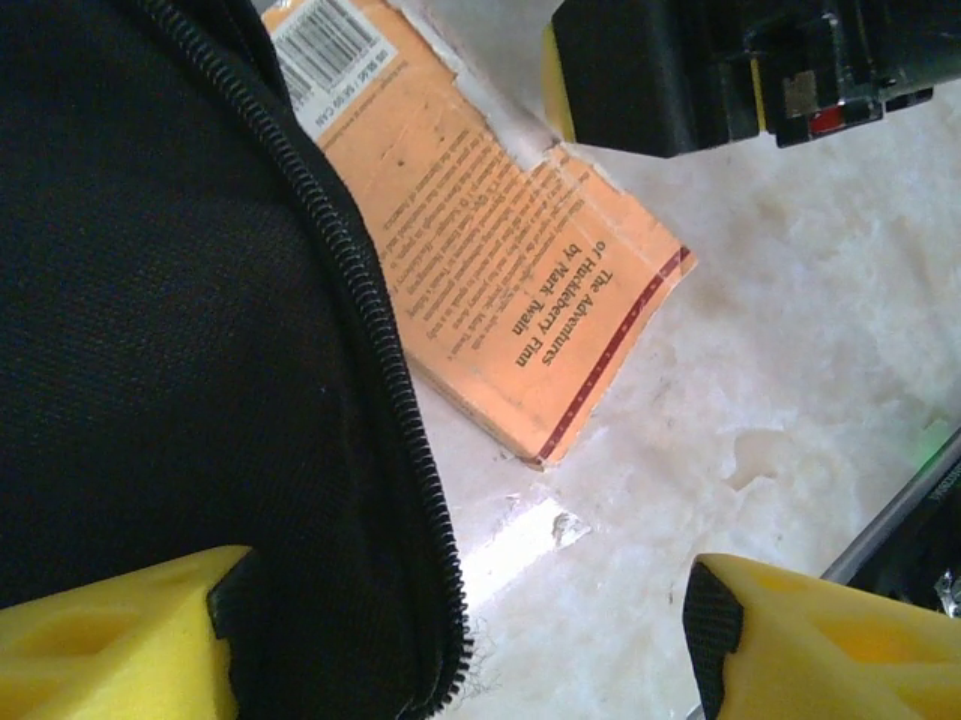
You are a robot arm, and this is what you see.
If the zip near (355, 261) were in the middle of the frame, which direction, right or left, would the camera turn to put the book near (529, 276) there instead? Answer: right
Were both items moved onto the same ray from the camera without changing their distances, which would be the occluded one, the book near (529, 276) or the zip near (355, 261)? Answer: the book
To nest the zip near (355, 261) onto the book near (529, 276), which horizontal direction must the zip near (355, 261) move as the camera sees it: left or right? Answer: right
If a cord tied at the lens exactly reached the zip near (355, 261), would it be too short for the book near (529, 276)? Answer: yes
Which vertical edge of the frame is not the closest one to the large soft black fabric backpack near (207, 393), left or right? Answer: right
